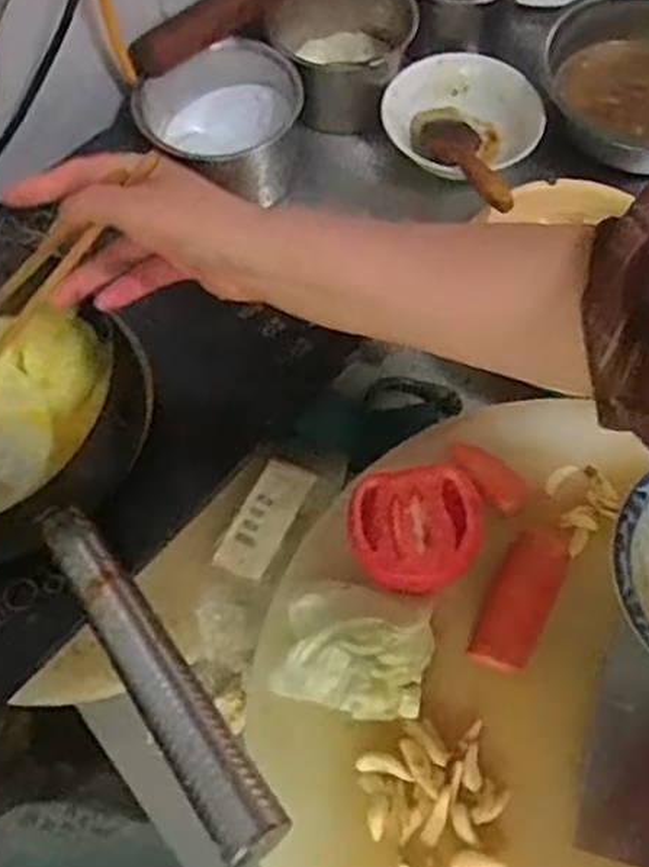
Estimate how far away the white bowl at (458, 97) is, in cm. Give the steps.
Opposite edges: (380, 116), (546, 116)
True span ≈ 15.0 cm
Span in pixels = 546 − 380 = 166 px
Focal length ≈ 850 px
Distance = focal length × true span / span in pixels = 850 × 15.0 / 166 = 76.8 cm
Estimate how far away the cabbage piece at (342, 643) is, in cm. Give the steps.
Opposite edges: (285, 623), (432, 659)
True span ≈ 9.0 cm
Span in pixels = √((432 − 285)² + (659 − 623)²) = 151 px
Distance = focal length × true span / span in pixels = 850 × 9.0 / 151 = 50.7 cm
